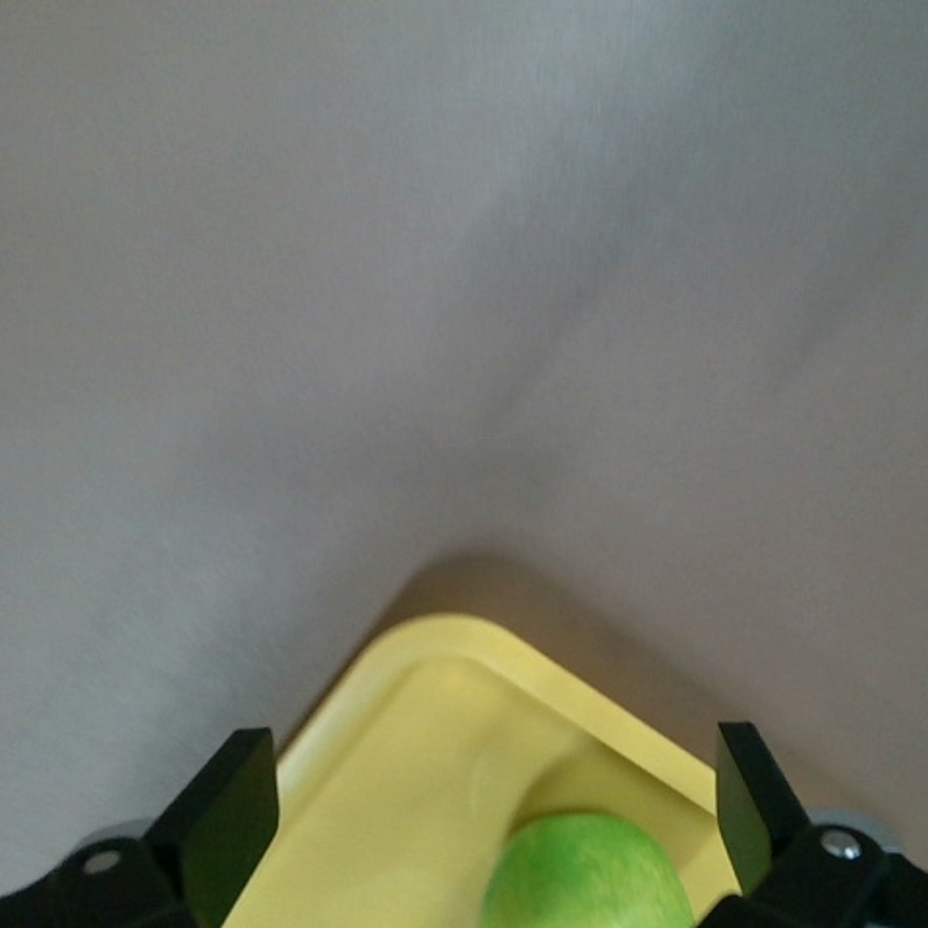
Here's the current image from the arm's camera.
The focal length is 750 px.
The lateral offset of the apple at (573, 869) from the gripper fingertips is 2.1 centimetres right.
Per the wrist feed, pointing the jaws at the apple at (573, 869) needs a move down.
The approach depth from the fingertips to the apple at (573, 869) is about 8.9 centimetres.
